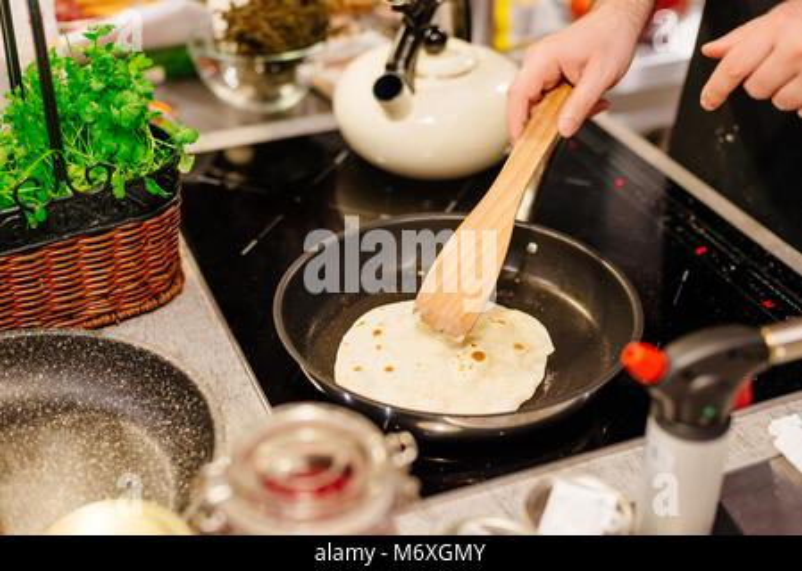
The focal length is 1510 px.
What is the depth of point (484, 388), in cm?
111.8
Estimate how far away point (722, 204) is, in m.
1.359
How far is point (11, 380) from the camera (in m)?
1.089
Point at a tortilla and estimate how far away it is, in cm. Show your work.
Location: (443, 361)
Edge pixels: (336, 361), (545, 363)
Apparent size = sqrt((545 - 336)**2 + (363 - 361)**2) = 209 px
Real size ~ 15.8 cm
Distance from the camera = focal length * real size / apparent size = 1510 * 15.8 / 209 = 114.2 cm
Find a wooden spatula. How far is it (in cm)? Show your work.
Location: (488, 231)
Edge pixels: (436, 331), (565, 84)
Apparent size = sqrt((565 - 436)**2 + (331 - 84)**2) = 279 px
Real size ~ 21.2 cm
Distance from the camera = focal length * real size / apparent size = 1510 * 21.2 / 279 = 114.7 cm
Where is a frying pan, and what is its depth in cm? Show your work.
Location: (524, 286)
Edge pixels: (277, 325), (642, 322)
Apparent size = sqrt((642 - 277)**2 + (325 - 322)**2) = 365 px
Real size ~ 29.0 cm
Distance from the camera = focal length * real size / apparent size = 1510 * 29.0 / 365 = 120.0 cm
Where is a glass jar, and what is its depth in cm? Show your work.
Location: (309, 477)
Edge pixels: (199, 496), (415, 457)
Apparent size = sqrt((415 - 199)**2 + (496 - 457)**2) = 219 px
Real size ~ 12.2 cm
Distance from the camera = focal length * real size / apparent size = 1510 * 12.2 / 219 = 84.1 cm
